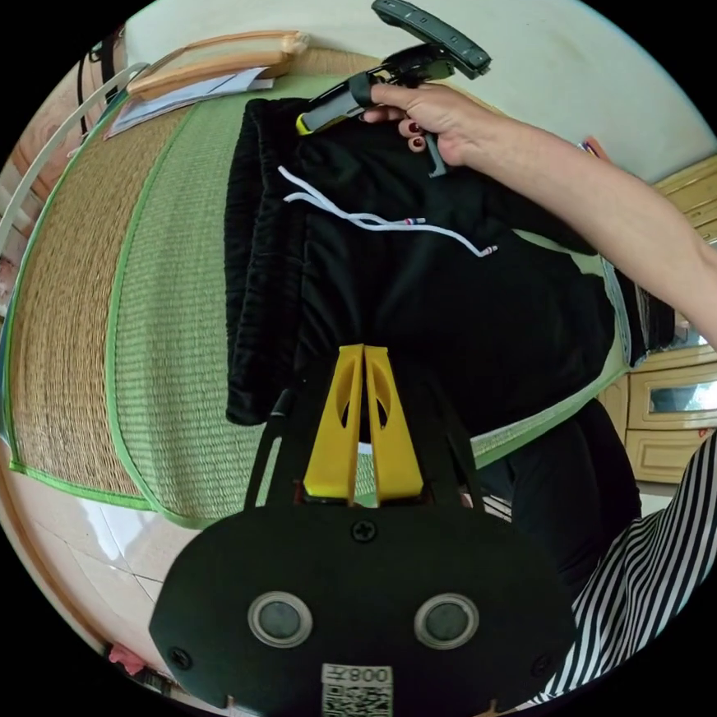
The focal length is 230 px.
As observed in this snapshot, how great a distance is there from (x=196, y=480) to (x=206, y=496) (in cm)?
1.8

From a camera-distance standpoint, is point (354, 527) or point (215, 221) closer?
point (354, 527)

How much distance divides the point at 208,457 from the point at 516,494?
0.462 metres

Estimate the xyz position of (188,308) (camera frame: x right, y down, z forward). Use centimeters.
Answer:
(-16.5, -4.8, 18.7)

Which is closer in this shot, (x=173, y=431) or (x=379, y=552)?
(x=379, y=552)

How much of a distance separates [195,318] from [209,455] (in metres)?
0.129

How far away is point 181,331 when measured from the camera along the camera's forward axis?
0.598 ft

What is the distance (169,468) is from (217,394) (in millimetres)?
88

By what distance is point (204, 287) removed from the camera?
0.193 meters

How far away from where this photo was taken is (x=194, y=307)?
18.8 centimetres

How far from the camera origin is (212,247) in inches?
7.80

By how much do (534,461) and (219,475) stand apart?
448 mm

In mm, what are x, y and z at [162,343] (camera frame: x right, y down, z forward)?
(-186, -14, 174)

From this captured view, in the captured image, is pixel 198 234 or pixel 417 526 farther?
pixel 198 234

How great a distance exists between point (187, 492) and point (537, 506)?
18.09 inches

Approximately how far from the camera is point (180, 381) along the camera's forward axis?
0.177 metres

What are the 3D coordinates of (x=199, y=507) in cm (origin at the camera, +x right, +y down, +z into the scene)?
(-15.2, 14.1, 16.2)

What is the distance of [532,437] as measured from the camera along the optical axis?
10.85 inches

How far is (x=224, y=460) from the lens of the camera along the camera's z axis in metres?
0.181

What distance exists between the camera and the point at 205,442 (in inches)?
7.00

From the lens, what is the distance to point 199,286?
191 millimetres
